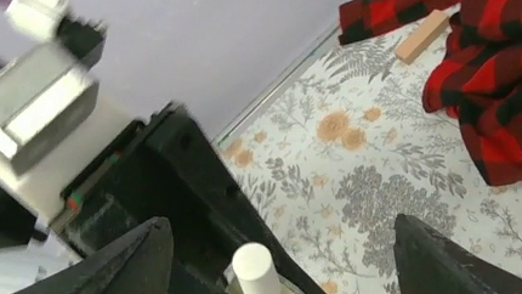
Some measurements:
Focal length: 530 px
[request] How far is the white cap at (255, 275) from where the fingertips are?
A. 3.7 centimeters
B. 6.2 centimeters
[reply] B
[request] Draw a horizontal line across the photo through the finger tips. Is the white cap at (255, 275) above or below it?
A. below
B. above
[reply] A
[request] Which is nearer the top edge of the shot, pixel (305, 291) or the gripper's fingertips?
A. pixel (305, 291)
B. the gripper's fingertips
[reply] B
